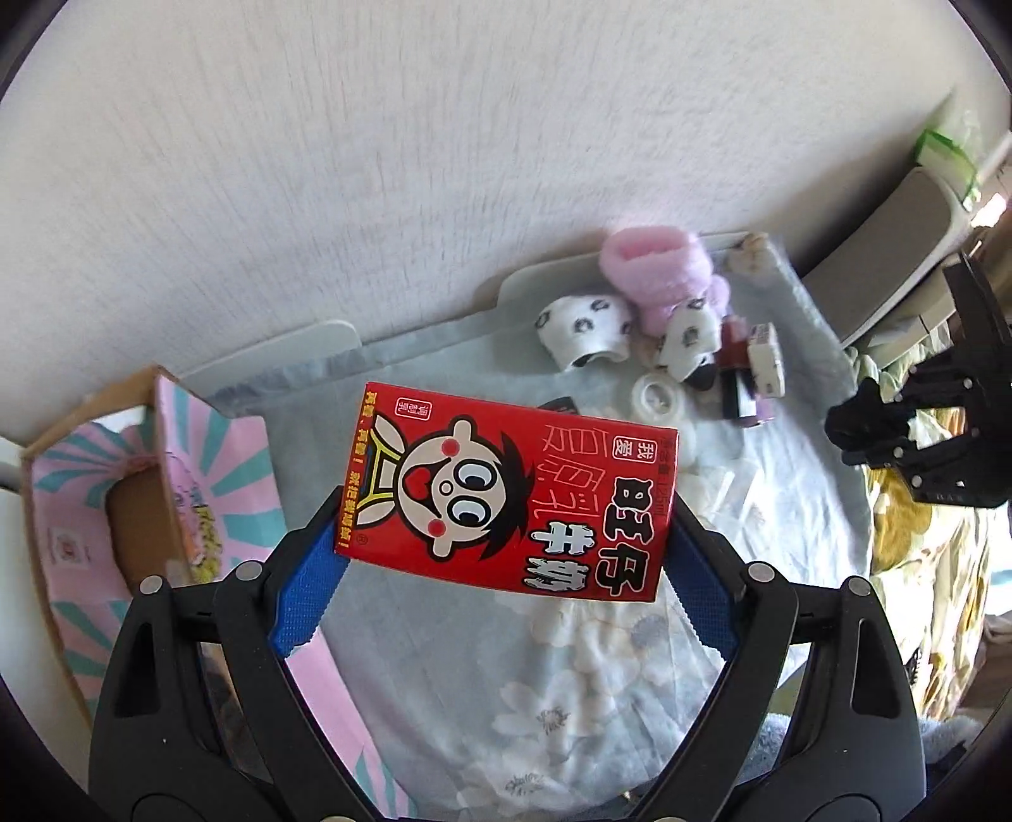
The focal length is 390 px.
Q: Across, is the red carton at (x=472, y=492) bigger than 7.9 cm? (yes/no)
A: no
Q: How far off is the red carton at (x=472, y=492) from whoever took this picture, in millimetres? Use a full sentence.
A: Along the camera's viewing axis, the red carton at (x=472, y=492) is 94 mm out.
